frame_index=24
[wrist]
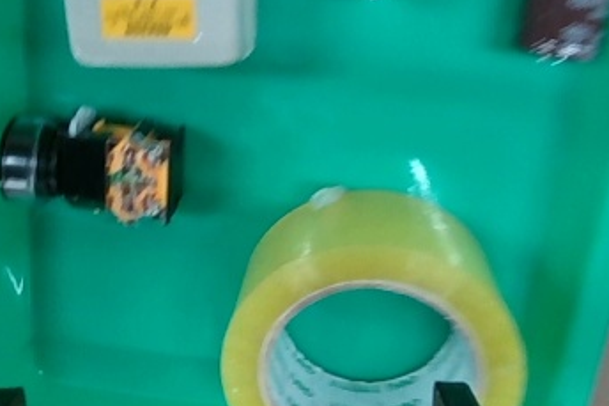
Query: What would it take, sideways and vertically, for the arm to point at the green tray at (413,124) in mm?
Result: 64 mm to the right, then 58 mm up.
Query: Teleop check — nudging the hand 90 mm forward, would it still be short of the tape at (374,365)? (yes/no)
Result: Yes.
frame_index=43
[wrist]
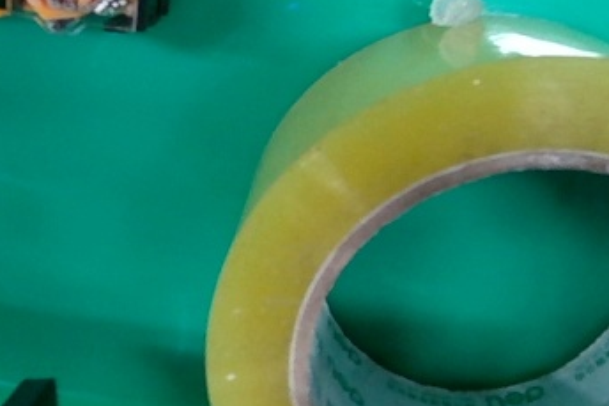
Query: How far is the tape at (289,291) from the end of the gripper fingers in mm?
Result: Approx. 68 mm.
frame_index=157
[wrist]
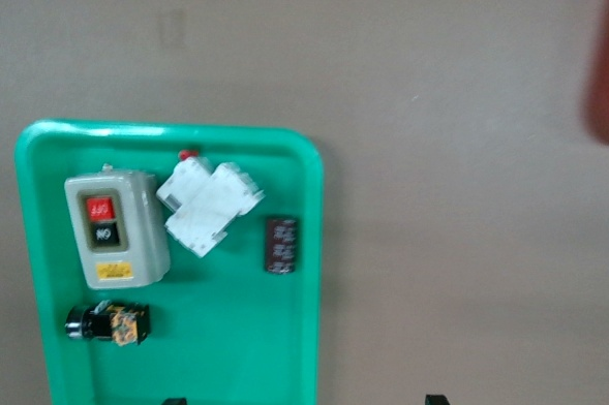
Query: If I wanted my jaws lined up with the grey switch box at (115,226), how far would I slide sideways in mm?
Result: 171 mm to the left.
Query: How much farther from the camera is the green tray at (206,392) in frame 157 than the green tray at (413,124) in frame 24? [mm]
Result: 159 mm.
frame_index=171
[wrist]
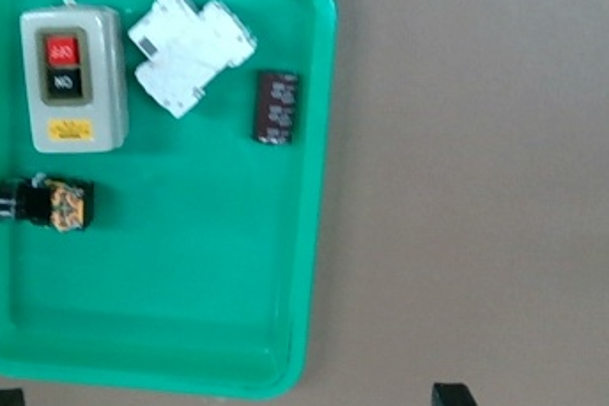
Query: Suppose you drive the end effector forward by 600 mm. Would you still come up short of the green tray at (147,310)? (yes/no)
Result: No.
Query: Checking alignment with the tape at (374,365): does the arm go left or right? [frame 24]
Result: Right.
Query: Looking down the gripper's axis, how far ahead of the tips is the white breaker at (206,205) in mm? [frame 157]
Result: Approx. 185 mm.
